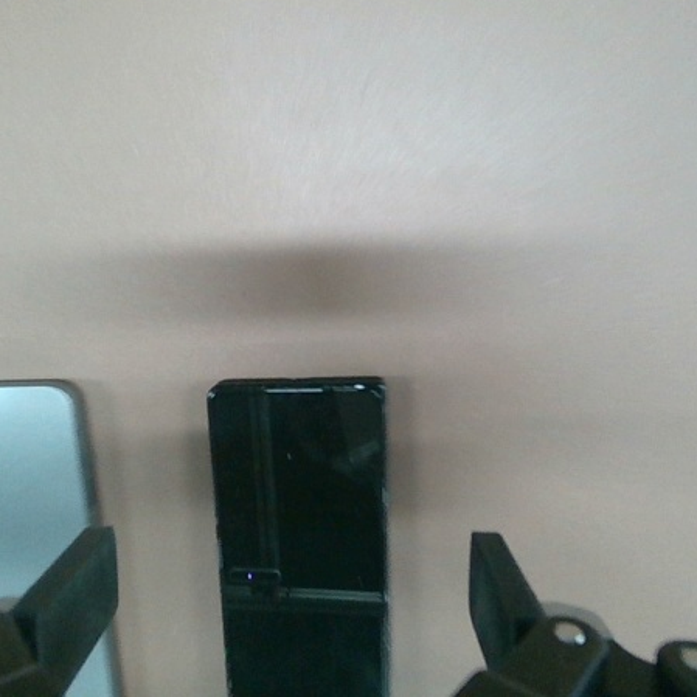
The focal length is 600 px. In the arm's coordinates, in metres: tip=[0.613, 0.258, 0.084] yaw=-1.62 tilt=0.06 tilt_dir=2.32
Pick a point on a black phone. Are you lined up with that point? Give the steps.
Black phone: pixel (298, 444)
Going straight down, the gripper lands at: (317, 451)
Error right in the image: about -0.007 m
Error up in the image: about 0.003 m
Image right, in the arm's axes = (cos(yaw), sin(yaw)) = (cos(-1.62), sin(-1.62)) = (-0.049, -0.999)
Image up, in the arm's axes = (-sin(yaw), cos(yaw)) = (0.999, -0.049)
Move = error right * image right + error up * image up = -0.007 * (-0.049, -0.999) + 0.003 * (0.999, -0.049) = (0.003, 0.007) m
Goal = tip + move = (0.613, 0.258) + (0.003, 0.007) = (0.616, 0.265) m
Length of the move = sqrt(0.003^2 + 0.007^2) = 0.008 m
Lined up (within 0.02 m)? 0.008 < 0.02, so yes
